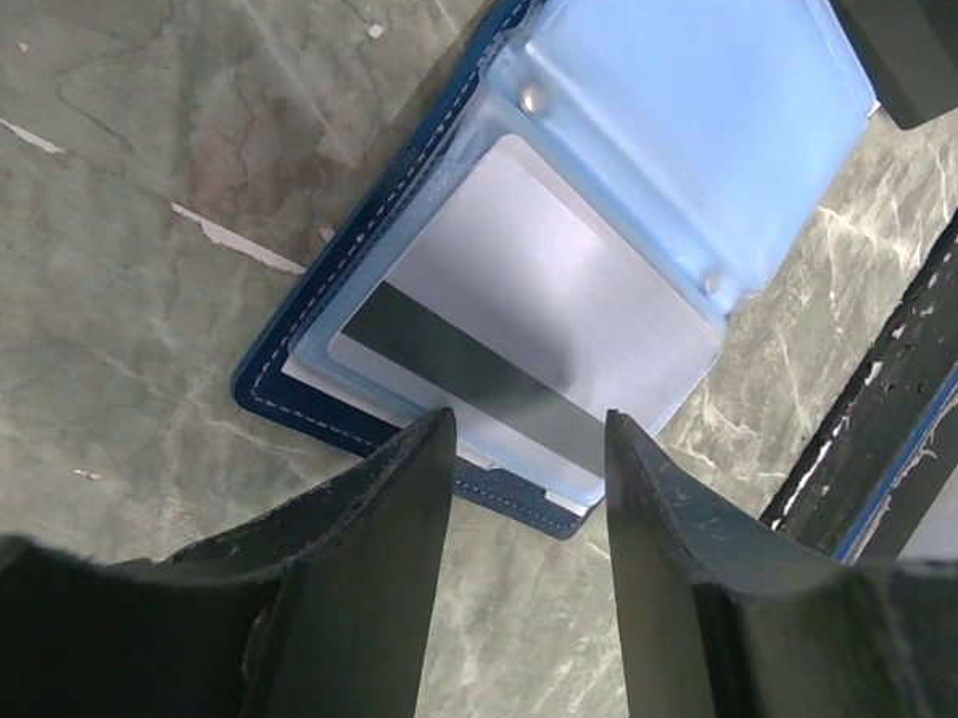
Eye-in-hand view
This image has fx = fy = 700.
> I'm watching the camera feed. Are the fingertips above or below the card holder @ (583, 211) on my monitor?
The fingertips appear below the card holder @ (583, 211) in the picture.
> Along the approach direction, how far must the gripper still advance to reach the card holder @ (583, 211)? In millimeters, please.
About 31 millimeters.
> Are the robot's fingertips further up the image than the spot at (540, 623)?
Yes.
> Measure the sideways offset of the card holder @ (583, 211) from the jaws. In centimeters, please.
Approximately 1.2 centimeters to the right.
